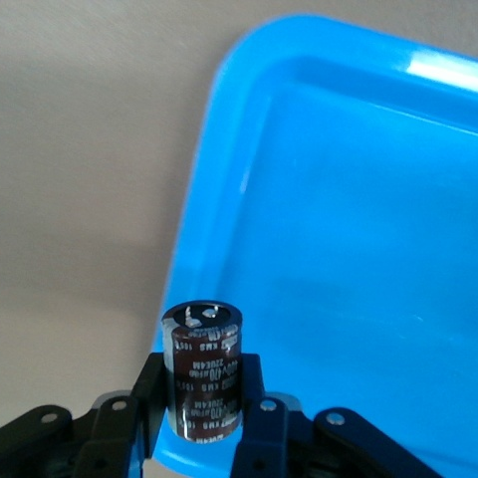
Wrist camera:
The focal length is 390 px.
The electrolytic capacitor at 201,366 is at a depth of 5.3in.
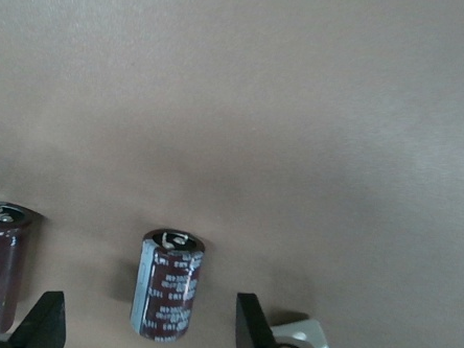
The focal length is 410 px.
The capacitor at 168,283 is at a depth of 7.4in.
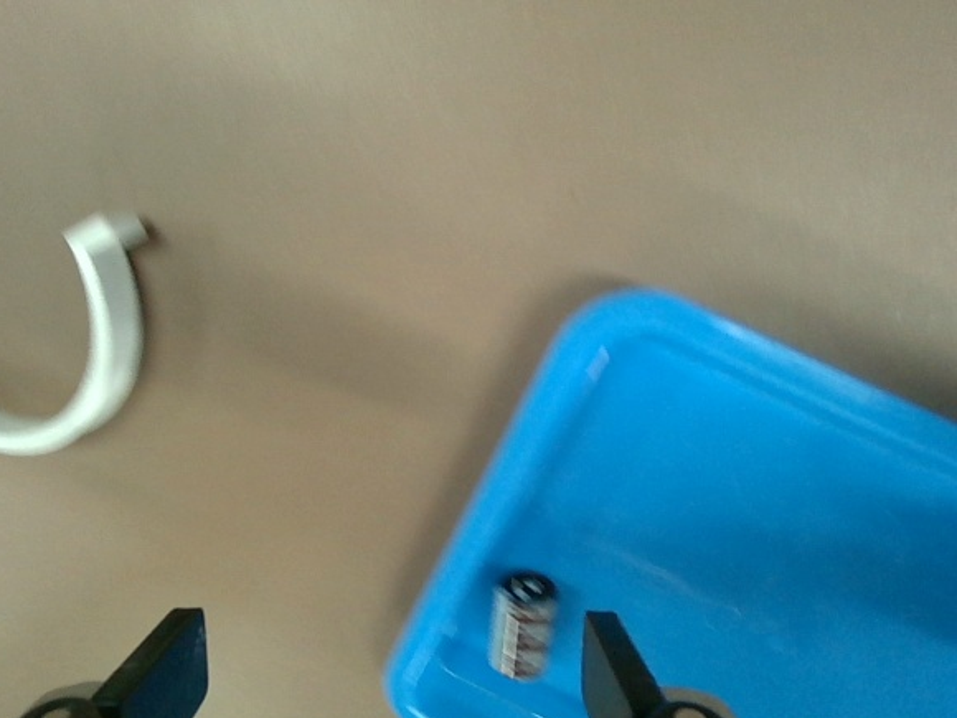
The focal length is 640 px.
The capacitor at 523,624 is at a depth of 12.0in.
